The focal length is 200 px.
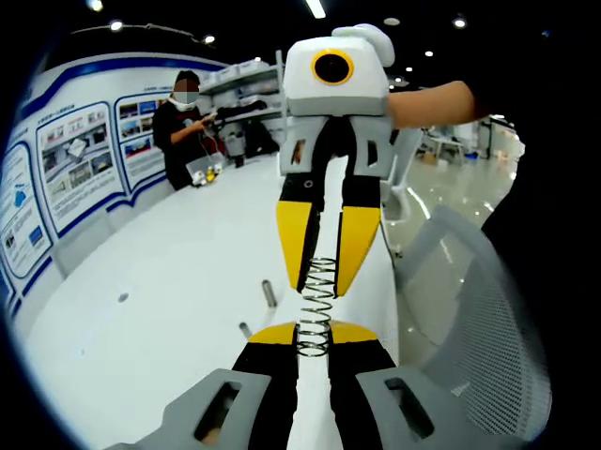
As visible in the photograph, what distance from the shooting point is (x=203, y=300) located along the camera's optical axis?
0.338 meters

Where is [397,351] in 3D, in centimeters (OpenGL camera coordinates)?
(13.2, -17.5, -22.4)

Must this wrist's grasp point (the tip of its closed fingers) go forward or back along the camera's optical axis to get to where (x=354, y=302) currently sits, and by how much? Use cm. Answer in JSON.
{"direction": "forward", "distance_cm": 20.1}

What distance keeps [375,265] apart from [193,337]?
0.373m

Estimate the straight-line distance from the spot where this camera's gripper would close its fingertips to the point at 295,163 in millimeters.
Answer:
104

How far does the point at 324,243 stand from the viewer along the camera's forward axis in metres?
0.475

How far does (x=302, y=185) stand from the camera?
11.7cm

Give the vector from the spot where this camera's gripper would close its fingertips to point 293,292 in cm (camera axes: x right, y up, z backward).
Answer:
(-2.5, -5.7, -23.4)

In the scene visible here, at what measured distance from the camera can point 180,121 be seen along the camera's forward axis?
1119mm

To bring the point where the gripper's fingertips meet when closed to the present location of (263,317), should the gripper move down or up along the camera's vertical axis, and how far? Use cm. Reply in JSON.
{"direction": "down", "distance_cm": 8.8}

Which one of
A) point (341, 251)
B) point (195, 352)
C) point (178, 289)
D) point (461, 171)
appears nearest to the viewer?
point (341, 251)

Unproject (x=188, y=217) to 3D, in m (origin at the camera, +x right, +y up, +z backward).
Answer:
(-0.475, 0.052, -0.707)

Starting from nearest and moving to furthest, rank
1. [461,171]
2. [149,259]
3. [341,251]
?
[341,251] → [149,259] → [461,171]

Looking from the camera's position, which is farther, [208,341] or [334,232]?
[334,232]

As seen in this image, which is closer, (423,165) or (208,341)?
(208,341)

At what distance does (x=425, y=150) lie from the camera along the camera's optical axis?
147.61 inches

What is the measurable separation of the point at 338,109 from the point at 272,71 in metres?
2.507

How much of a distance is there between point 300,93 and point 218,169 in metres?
1.342

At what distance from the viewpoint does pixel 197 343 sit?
25.4 cm

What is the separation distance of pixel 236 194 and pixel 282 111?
1583 mm

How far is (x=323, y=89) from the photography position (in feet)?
0.373

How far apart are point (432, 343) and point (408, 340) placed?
4.2cm

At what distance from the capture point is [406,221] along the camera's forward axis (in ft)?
3.487

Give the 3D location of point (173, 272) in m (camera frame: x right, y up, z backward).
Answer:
(-0.333, -0.108, -0.413)

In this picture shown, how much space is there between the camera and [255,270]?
41.2 cm

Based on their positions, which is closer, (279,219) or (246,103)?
(279,219)

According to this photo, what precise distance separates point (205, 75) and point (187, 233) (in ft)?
9.646
